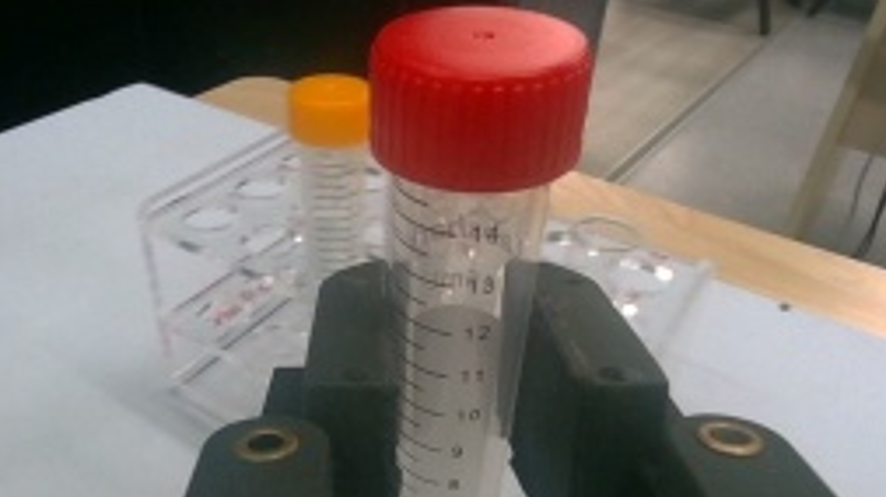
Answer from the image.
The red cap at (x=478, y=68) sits 2.5 inches from the camera.
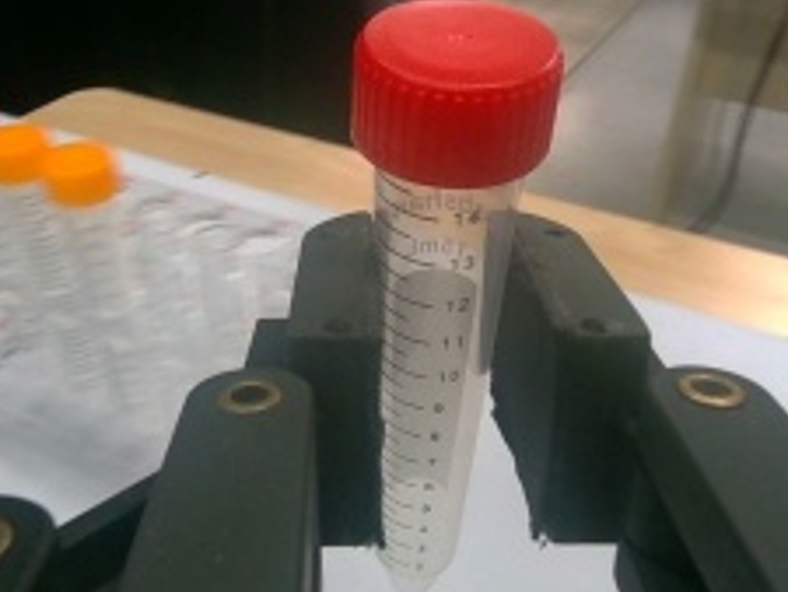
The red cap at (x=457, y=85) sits 2.6 inches from the camera.
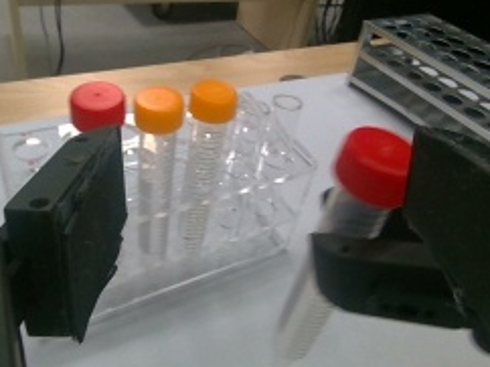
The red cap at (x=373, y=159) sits 4.3 inches from the camera.
